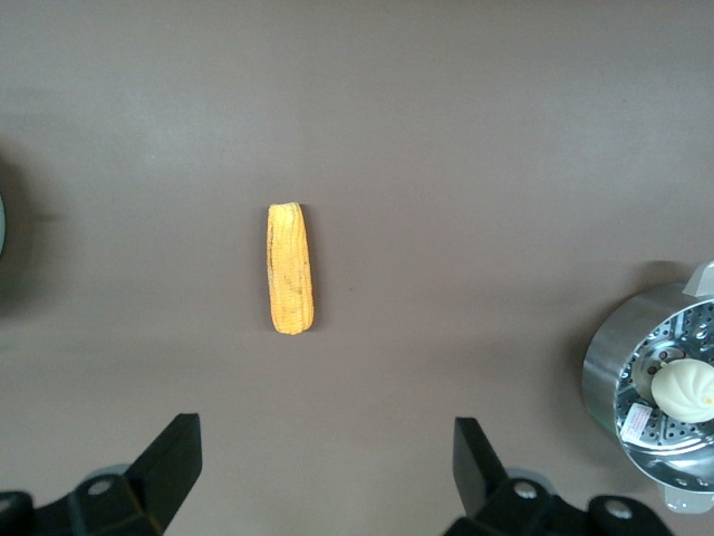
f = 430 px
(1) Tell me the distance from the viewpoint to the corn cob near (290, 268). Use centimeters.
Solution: 49.6 centimeters.
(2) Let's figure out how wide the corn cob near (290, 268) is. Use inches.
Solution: 2.0 inches.
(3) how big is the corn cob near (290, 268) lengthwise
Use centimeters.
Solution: 15.3 centimeters.
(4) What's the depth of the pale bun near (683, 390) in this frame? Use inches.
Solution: 20.5 inches.
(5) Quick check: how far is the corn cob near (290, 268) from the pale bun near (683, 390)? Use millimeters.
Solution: 496 millimeters.
